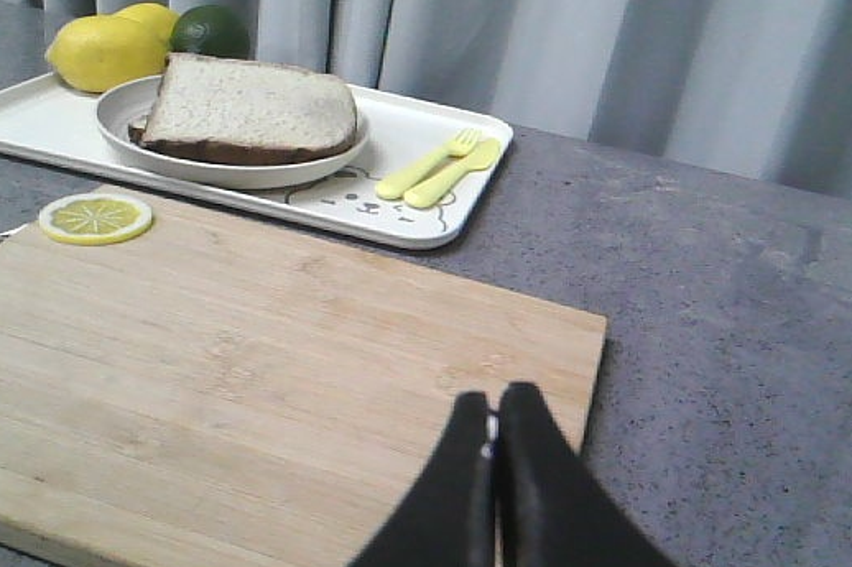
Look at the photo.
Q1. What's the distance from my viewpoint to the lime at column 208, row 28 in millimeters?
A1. It's roughly 711 mm from the lens.

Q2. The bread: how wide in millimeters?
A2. Close to 137 mm.

